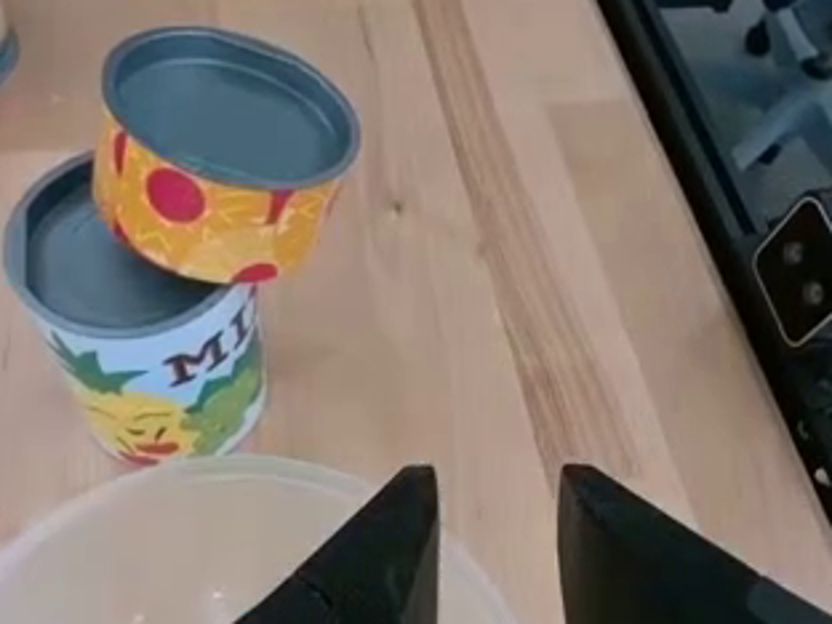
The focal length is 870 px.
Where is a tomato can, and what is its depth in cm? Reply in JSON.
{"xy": [230, 126], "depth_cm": 21.8}
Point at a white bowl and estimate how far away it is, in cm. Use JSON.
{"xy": [148, 564], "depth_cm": 24.0}
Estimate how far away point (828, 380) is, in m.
0.314
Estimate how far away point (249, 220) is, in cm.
20.3
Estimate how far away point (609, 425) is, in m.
0.308
